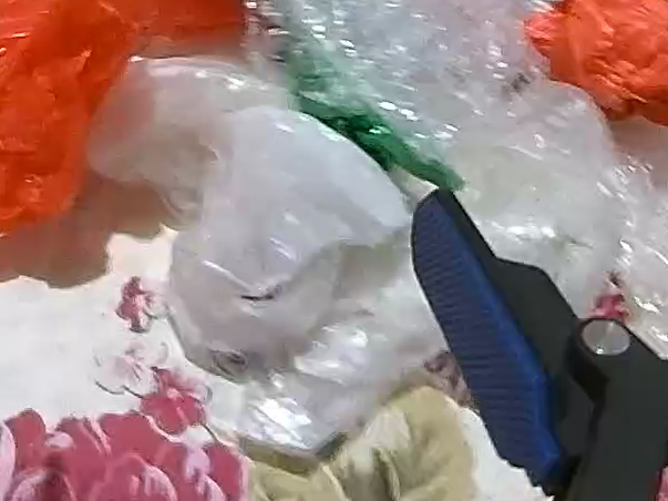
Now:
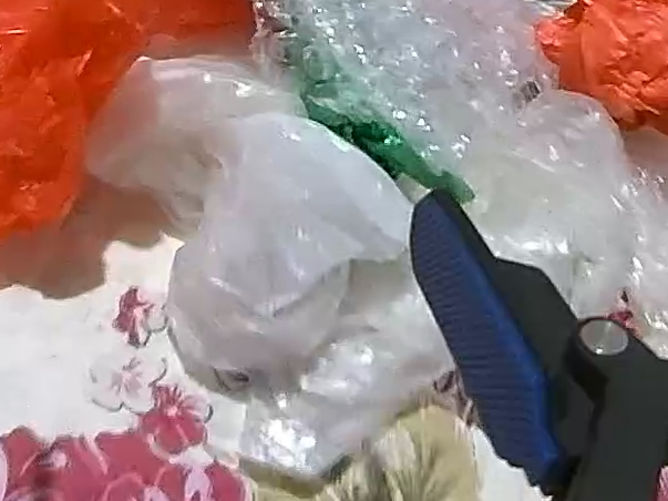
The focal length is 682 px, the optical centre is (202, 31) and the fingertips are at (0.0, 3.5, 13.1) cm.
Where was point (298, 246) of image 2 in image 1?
[286, 228]
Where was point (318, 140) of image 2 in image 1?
[309, 132]
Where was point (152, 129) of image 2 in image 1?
[149, 126]
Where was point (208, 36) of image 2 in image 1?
[204, 37]
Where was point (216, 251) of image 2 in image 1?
[211, 238]
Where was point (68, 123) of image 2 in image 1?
[69, 120]
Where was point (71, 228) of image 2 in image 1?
[73, 223]
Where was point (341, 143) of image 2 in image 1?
[332, 134]
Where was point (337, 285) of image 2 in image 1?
[328, 269]
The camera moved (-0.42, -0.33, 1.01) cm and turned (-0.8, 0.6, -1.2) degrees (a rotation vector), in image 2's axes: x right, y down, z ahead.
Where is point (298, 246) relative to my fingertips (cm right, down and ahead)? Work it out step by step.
Match in image 1: (286, 228)
Lens distortion: small
With the camera's turn undone = (286, 228) rotated by (0.8, -0.6, 1.2) degrees = (274, 219)
Shift in y = 219 − 246 = -27 px
Pixels from centre = 219 − 31 = 188 px
Depth = (focal length × move down − pixels from centre × move ahead) ÷ shift = (682 × (-0.33) − 188 × 1.01) ÷ (-27) = (-225.06 − 189.88) ÷ (-27) = -414.94 ÷ (-27) = 15.4 cm
Right of the camera ≈ 2.3 cm
Down from the camera ≈ 5.0 cm
From the fingertips = (right, down, depth) − fingertips = (2.3, 5.0, 15.4) − (0.0, 3.5, 13.1) = (2.3, 1.5, 2.3) cm
Is that point where the fingertips would close? no
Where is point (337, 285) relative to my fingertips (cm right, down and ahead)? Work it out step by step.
Match in image 1: (328, 269)
Lens distortion: significant, but it mostly cancels in the depth
With the camera's turn undone = (328, 269) rotated by (0.8, -0.6, 1.2) degrees = (315, 260)
Shift in y = 260 − 285 = -25 px
Pixels from centre = 260 − 31 = 229 px
Depth = (focal length × move down − pixels from centre × move ahead) ÷ shift = (682 × (-0.33) − 229 × 1.01) ÷ (-25) = (-225.06 − 231.29) ÷ (-25) = -456.35 ÷ (-25) = 18.3 cm
Right of the camera ≈ 3.8 cm
Down from the camera ≈ 7.2 cm
From the fingertips = (right, down, depth) − fingertips = (3.8, 7.2, 18.3) − (0.0, 3.5, 13.1) = (3.8, 3.7, 5.2) cm
Is that point where the fingertips would close? no
